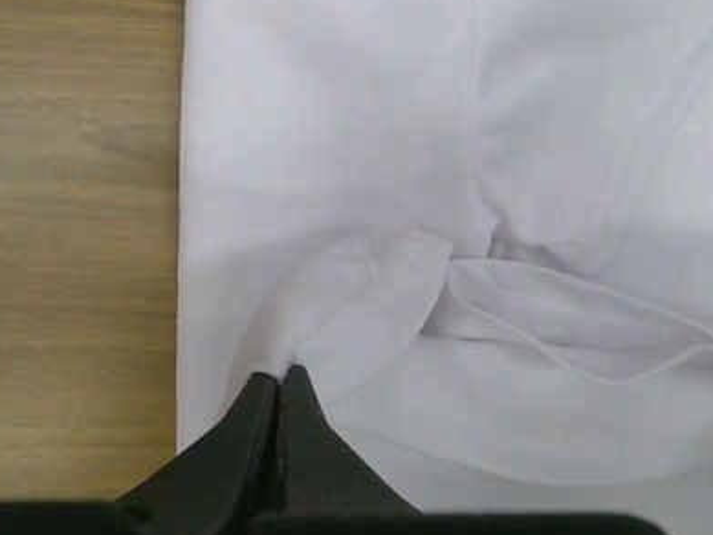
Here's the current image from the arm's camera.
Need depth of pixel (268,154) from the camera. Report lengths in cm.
21.7

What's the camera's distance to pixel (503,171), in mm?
224

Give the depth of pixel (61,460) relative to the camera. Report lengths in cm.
22.9

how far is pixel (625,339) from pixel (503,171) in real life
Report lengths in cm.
6.2

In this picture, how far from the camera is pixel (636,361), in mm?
207

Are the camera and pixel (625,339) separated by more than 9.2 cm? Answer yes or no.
yes

